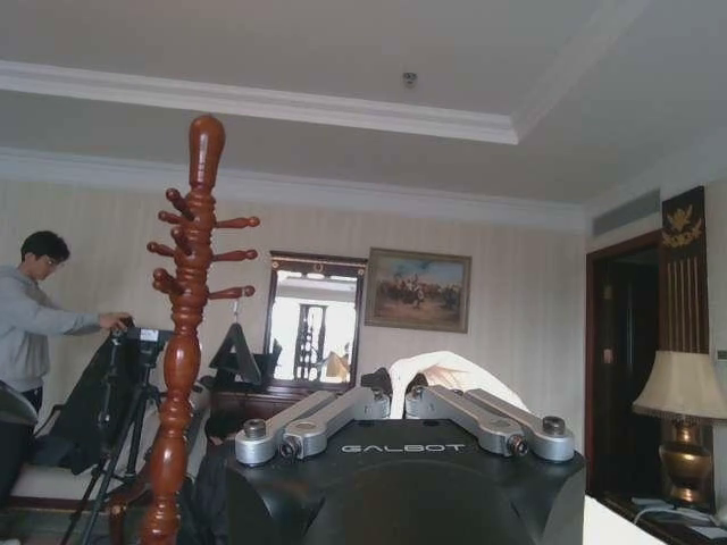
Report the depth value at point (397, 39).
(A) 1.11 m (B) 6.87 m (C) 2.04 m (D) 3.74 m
C
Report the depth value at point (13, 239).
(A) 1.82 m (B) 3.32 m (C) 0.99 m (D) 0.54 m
B
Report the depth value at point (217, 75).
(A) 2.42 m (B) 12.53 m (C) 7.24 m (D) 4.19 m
A
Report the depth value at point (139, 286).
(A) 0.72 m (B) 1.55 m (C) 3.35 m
C
